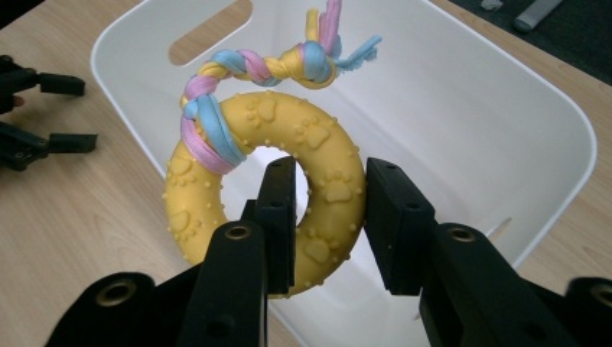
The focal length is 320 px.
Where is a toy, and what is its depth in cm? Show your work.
Position in the image: (266, 119)
Opposite edges: (182, 134), (356, 151)
Apparent span = sqrt((356 - 182)**2 + (151 - 134)**2) = 175 px
True span ~ 5.4 cm
Depth = focal length * true span / apparent span = 320 * 5.4 / 175 = 9.9 cm
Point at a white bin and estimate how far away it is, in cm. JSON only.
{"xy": [442, 109], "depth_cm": 23.7}
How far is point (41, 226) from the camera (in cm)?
31.3
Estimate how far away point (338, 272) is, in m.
0.274
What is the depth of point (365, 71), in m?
0.282
